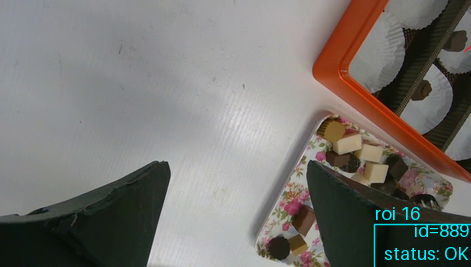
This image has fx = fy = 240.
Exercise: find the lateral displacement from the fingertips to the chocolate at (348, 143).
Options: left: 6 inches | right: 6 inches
right: 6 inches
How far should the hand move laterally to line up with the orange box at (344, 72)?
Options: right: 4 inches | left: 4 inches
right: 4 inches
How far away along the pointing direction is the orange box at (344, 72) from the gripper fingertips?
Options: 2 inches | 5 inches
5 inches
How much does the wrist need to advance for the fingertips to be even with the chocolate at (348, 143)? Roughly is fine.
4 inches
